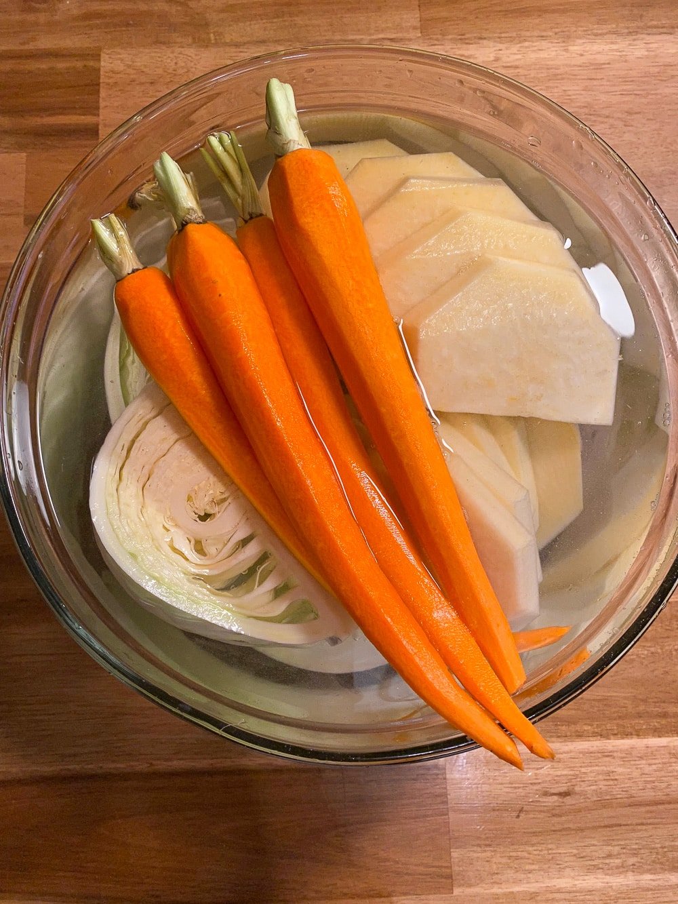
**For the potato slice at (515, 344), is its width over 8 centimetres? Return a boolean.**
false

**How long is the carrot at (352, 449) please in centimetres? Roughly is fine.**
24 centimetres

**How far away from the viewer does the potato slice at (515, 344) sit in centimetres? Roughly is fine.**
34 centimetres

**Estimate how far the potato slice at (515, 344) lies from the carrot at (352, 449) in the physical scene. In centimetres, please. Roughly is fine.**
7 centimetres

